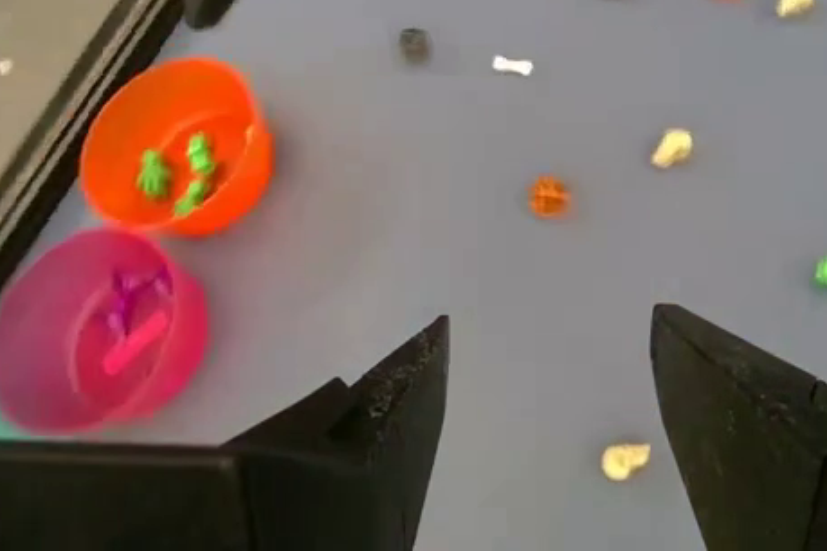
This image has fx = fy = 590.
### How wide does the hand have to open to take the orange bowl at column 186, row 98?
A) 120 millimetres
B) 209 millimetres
A) 120 millimetres

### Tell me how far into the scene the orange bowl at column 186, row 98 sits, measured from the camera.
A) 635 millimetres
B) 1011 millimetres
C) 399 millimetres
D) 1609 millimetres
C) 399 millimetres

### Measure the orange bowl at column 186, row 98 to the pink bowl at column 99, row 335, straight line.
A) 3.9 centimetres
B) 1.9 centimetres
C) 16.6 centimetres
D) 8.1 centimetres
C) 16.6 centimetres

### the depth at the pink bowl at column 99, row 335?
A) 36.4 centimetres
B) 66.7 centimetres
A) 36.4 centimetres

